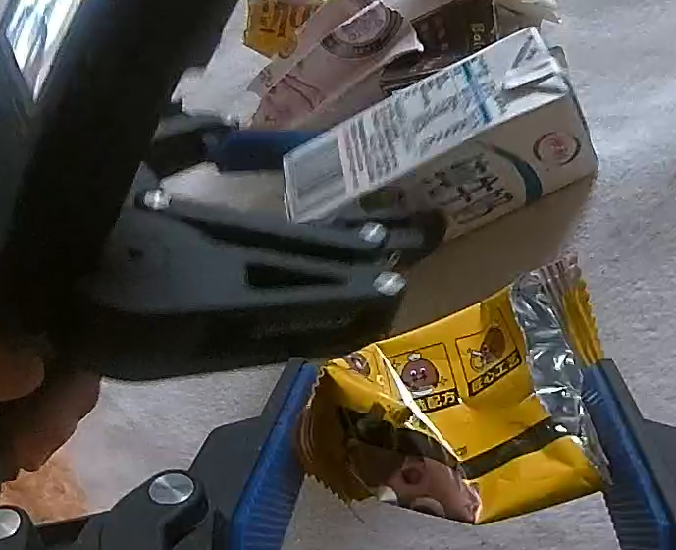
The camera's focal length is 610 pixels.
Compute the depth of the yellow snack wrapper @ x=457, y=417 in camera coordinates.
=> 10.6 centimetres.
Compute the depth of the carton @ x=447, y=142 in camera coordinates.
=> 20.1 centimetres.
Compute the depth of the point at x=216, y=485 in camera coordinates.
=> 8.7 centimetres.
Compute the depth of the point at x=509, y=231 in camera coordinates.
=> 23.1 centimetres.
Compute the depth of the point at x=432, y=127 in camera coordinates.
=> 20.6 centimetres.
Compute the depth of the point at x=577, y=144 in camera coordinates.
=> 20.4 centimetres.
